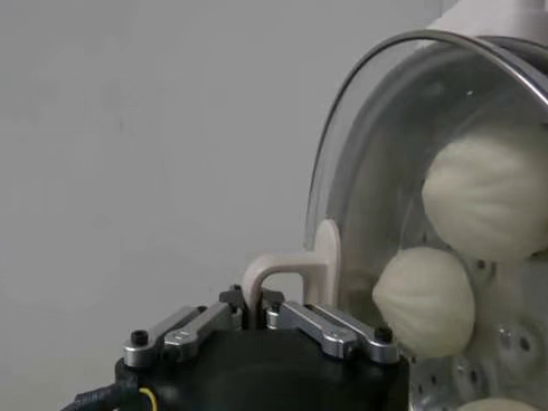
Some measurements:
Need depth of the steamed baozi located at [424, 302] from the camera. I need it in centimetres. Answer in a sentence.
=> The camera is separated from the steamed baozi located at [424, 302] by 23.7 centimetres.
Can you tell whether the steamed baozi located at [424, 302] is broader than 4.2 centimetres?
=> Yes.
